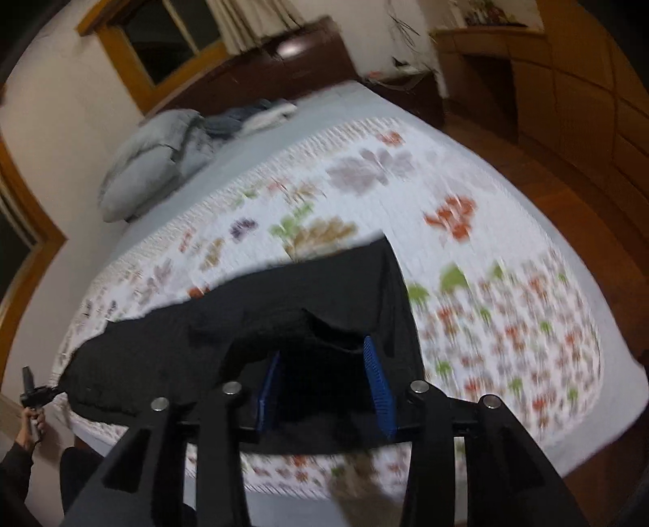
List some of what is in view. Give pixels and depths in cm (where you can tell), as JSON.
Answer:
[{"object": "pants", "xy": [243, 307]}, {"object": "floral bedspread", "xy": [466, 251], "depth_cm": 22.9}]

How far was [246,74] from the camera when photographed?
1.340 m

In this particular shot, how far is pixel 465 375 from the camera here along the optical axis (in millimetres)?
161

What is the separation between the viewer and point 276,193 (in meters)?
0.509

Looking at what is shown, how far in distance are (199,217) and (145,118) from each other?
193.4cm

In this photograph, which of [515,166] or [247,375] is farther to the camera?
[515,166]

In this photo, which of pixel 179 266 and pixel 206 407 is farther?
pixel 179 266

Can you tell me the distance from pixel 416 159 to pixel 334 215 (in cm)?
18.9

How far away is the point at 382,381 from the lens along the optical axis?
3.12 inches

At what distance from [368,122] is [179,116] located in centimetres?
117.9

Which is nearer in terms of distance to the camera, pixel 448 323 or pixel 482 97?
pixel 448 323

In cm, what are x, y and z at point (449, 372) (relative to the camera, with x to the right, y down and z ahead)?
(10.0, 7.6, 16.8)

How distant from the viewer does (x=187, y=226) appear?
69.1 centimetres

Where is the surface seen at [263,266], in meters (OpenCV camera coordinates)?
(-0.089, -0.015, 0.358)

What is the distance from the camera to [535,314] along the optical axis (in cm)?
15.9

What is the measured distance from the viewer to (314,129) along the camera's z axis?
77.5 centimetres

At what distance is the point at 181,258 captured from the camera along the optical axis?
54.8 centimetres

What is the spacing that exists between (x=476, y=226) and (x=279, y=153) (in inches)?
26.45
